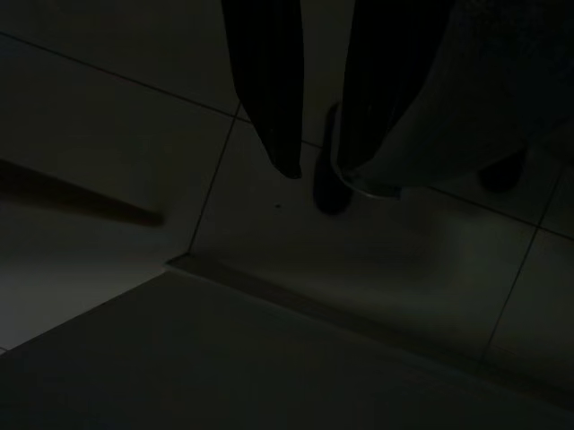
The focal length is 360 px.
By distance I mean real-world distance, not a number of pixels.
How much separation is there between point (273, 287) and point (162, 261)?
0.201m

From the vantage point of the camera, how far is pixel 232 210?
2.118 ft

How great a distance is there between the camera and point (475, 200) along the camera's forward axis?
2.101ft

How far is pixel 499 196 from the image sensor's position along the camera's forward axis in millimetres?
635

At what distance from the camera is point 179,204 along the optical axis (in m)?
0.629

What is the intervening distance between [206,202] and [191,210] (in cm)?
3.3

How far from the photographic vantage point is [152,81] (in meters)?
0.623

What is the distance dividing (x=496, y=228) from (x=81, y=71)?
2.586 feet

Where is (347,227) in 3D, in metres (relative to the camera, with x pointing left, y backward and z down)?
(-0.107, -0.633, 0.011)

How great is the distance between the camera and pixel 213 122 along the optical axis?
0.618 metres

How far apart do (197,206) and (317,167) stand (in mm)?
220

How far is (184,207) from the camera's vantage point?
0.629 m

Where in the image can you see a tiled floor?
(108, 126)

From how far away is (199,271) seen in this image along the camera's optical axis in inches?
21.25

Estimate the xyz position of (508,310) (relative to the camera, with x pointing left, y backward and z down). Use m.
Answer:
(-0.419, -0.665, 0.169)
